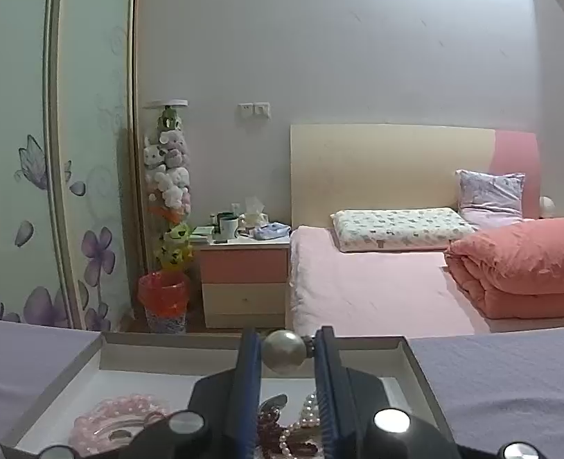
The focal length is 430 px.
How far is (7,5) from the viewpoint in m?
1.053

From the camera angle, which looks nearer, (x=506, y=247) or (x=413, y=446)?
(x=413, y=446)

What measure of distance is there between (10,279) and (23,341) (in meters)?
0.936

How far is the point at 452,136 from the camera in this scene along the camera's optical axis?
85.45 inches

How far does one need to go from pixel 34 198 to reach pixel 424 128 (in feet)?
6.258

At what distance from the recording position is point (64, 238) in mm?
1528

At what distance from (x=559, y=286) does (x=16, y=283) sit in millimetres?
1738

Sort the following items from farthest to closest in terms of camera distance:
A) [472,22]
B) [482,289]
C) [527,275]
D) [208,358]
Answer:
[472,22]
[482,289]
[527,275]
[208,358]

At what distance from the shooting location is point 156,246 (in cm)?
223.8

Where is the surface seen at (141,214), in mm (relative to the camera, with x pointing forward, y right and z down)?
(2297, -785, -85)

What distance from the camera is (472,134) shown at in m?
2.164

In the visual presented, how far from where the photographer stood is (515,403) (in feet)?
1.056

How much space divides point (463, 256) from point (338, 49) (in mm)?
1328

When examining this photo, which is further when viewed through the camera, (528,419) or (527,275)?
(527,275)

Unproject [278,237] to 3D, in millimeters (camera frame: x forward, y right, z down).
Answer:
(2106, -15, 39)

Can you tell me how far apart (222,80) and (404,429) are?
2.337 m

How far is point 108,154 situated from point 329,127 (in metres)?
1.142

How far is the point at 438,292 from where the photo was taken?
1.395 metres

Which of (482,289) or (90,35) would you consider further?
(90,35)

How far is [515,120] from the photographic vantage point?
7.187 ft

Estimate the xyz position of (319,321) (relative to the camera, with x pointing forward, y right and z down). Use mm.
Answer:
(1236, 111, 271)

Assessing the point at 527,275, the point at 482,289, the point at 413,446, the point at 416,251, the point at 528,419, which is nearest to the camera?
the point at 413,446

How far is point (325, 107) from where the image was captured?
2.234m
